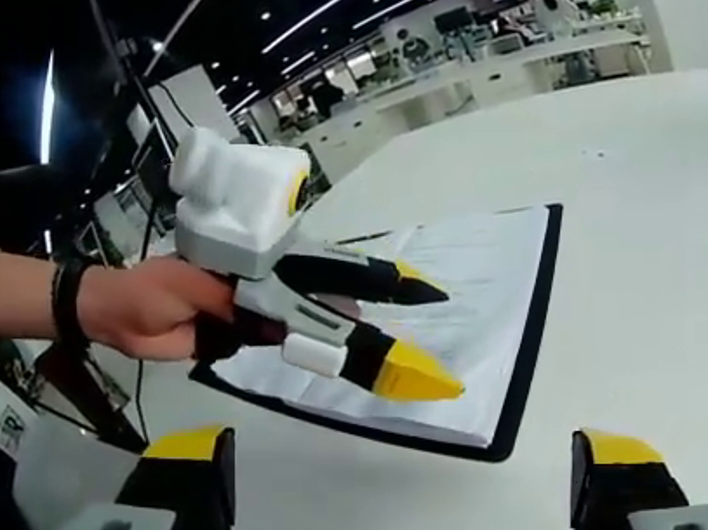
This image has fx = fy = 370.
spatial distance the spot at (376, 124) to the folder at pixel (505, 322) (inches): 104.5
the spot at (442, 157) depth value (inches): 30.4
range to the folder at pixel (505, 322) (inches): 10.9
the spot at (696, 129) distance from viewpoint (inches): 13.9
lens-to-spot at (520, 221) distance (inches): 15.5
the spot at (120, 463) distance from lens (inches): 12.8
camera range to the spot at (376, 124) (inches): 105.4
